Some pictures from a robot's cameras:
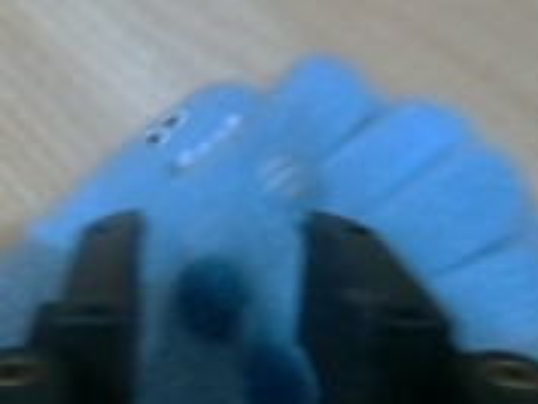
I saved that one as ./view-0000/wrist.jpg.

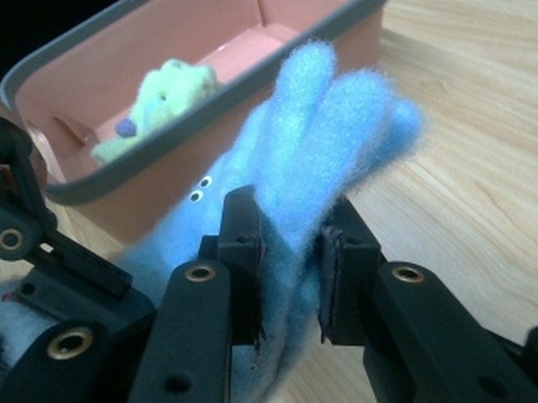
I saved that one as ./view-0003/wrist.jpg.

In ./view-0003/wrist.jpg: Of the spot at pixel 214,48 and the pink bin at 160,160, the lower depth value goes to the pink bin at 160,160.
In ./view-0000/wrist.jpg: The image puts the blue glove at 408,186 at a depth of 13.6cm.
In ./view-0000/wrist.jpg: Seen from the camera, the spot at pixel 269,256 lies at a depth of 10.4cm.
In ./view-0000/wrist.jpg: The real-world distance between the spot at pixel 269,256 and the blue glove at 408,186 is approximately 4.3cm.
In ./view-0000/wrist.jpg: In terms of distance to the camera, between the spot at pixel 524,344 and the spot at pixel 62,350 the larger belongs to the spot at pixel 524,344.
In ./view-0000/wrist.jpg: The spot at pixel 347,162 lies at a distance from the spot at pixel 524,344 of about 5.0cm.
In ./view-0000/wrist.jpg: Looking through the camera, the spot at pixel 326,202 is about 13.1cm away.
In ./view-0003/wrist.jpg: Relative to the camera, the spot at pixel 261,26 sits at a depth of 39.5cm.
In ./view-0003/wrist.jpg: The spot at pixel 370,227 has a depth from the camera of 23.4cm.
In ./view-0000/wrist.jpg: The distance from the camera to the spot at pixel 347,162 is 14.3cm.
